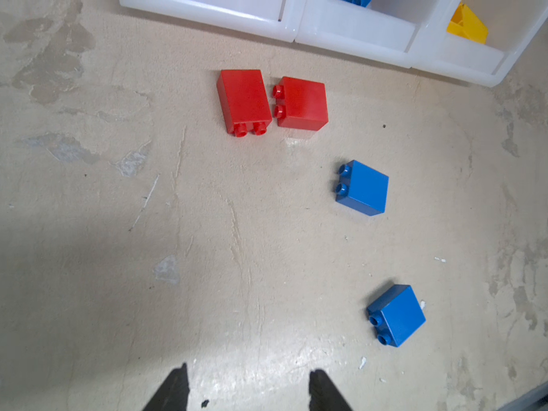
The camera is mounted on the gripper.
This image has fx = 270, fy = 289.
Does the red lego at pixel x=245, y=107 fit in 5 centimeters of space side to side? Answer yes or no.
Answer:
Yes.
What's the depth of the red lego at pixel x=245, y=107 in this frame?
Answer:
Depth: 19.4 centimeters.
